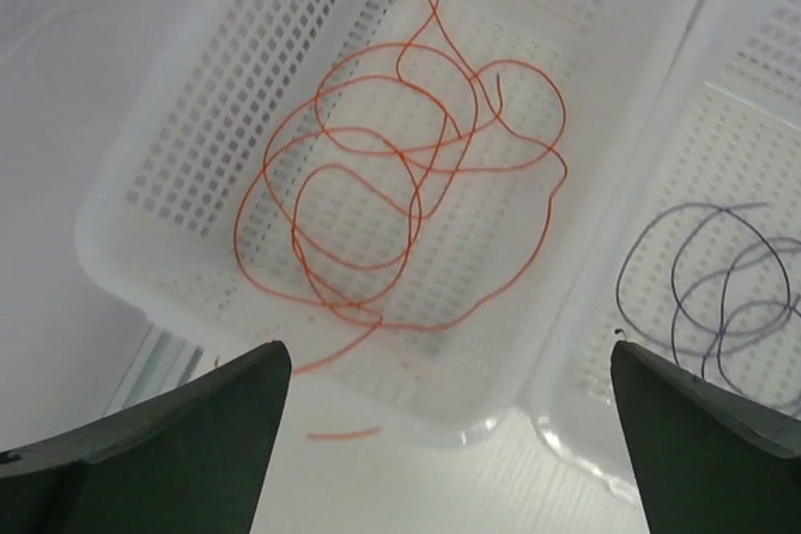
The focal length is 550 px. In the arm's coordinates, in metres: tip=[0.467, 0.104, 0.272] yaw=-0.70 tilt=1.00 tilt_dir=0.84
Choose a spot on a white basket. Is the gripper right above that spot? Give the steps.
White basket: pixel (596, 13)
Going straight down, the gripper lands at: (435, 353)
Gap right in the image ~ 0.117 m
Gap up in the image ~ 0.248 m
Image right, in the arm's axes = (cos(yaw), sin(yaw)) = (cos(-0.70), sin(-0.70)) = (0.765, -0.644)
Image up, in the arm's axes = (-sin(yaw), cos(yaw)) = (0.644, 0.765)
Move = gap right * image right + gap up * image up = 0.117 * (0.765, -0.644) + 0.248 * (0.644, 0.765) = (0.249, 0.114) m
Goal = tip + move = (0.467, 0.104) + (0.249, 0.114) = (0.716, 0.218) m
Distance to move = sqrt(0.249**2 + 0.114**2) = 0.274 m
Lined up (within 0.02 m)? 0.274 >= 0.02, so no
